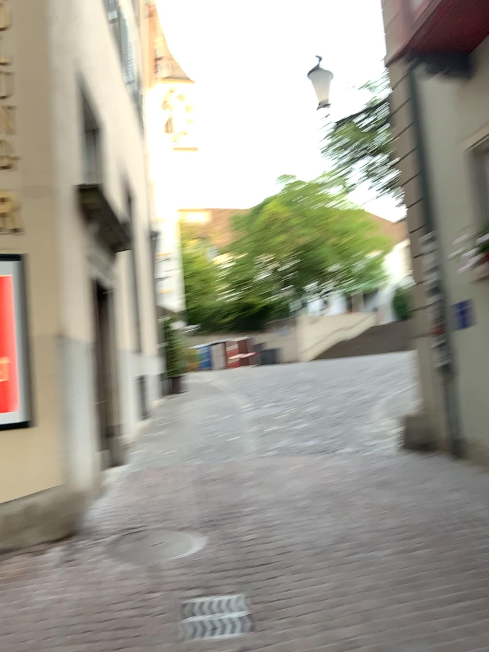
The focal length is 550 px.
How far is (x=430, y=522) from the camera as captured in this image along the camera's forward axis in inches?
166

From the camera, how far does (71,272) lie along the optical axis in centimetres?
482

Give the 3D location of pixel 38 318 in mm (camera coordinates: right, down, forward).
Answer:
(-1785, -49, 4707)

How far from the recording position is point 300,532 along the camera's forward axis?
4.27 metres

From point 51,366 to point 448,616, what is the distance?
3503 mm

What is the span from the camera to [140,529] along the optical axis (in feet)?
14.9

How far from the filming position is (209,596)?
3406 mm

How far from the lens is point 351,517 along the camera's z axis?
14.7ft

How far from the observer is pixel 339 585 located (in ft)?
11.1

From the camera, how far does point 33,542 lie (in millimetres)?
4324

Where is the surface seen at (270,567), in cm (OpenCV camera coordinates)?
(17, 166, 373)

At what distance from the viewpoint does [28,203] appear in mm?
4785

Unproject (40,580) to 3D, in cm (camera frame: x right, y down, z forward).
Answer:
(-138, 173, 370)

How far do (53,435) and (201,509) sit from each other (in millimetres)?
1465
